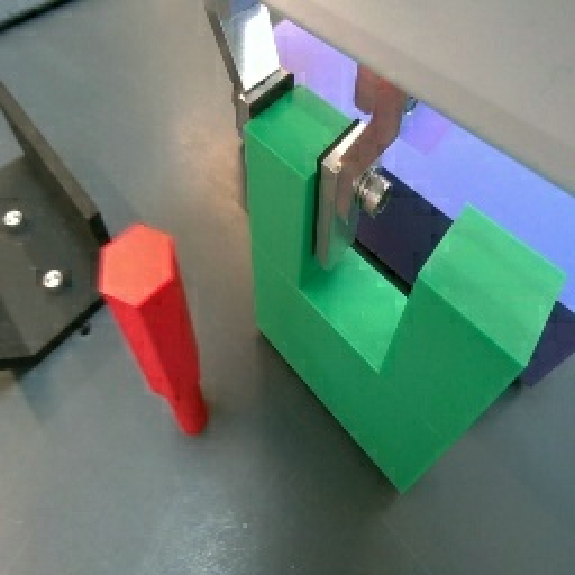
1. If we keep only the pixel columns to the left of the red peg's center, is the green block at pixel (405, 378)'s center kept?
no
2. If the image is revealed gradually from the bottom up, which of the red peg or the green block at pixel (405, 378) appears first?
the green block
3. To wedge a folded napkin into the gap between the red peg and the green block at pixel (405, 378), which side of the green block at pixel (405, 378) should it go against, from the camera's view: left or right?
left
